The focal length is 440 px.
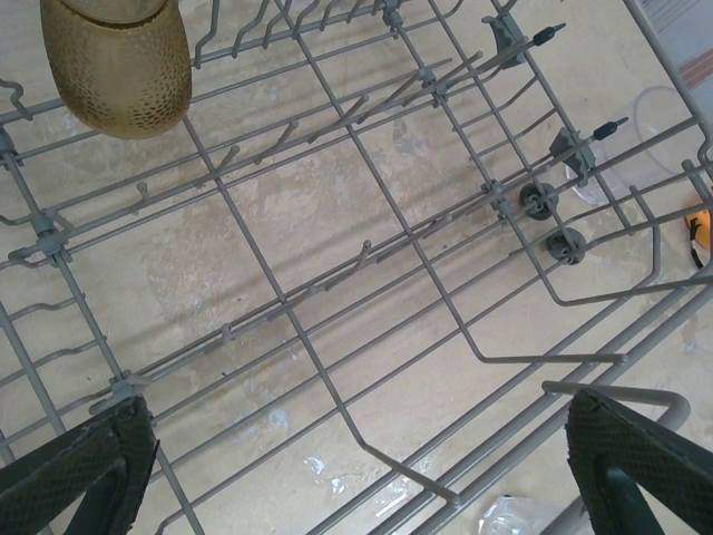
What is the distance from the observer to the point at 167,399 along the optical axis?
0.29 m

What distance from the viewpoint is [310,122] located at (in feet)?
1.20

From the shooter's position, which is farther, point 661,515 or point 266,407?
point 661,515

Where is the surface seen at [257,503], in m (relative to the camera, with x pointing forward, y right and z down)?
(0.293, -0.064, 0.162)

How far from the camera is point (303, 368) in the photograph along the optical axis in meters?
0.32

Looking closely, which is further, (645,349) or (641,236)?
(641,236)

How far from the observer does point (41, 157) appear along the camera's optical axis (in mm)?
304

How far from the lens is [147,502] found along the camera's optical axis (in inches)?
10.86

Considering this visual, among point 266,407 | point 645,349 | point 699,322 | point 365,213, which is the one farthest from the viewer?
point 699,322

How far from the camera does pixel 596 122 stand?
1.505 ft

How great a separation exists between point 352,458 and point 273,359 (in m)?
0.09

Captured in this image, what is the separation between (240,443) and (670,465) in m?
0.28

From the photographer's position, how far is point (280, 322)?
32.3 centimetres

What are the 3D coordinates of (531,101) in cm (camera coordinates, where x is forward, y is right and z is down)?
(44.0, 18.4, -16.6)

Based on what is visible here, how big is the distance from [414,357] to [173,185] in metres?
0.23

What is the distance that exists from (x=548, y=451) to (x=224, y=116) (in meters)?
0.38

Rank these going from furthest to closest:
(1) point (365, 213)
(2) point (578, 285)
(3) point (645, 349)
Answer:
1. (2) point (578, 285)
2. (1) point (365, 213)
3. (3) point (645, 349)

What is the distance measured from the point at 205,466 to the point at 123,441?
0.23m

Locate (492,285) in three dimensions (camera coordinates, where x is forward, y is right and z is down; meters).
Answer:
(0.380, 0.123, 0.019)

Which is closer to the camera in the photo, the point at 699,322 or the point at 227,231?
the point at 227,231

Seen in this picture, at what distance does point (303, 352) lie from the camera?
32.3cm

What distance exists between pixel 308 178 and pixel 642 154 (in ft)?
0.88

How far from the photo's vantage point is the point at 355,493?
31.2 centimetres
